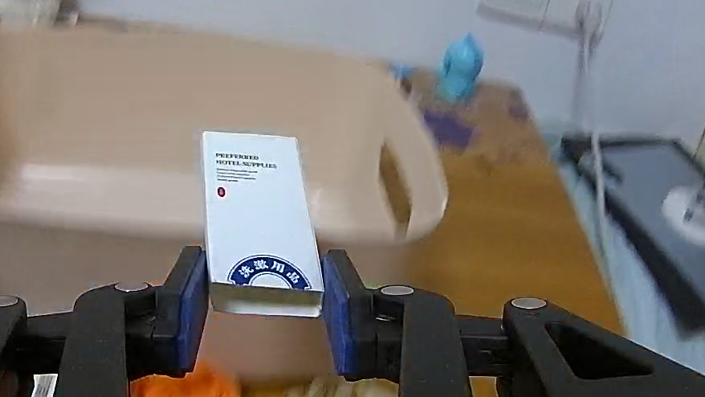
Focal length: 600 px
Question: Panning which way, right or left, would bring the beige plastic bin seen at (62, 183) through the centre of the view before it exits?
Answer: Left

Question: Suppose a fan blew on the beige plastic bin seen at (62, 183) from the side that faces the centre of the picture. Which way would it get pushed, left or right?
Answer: Left

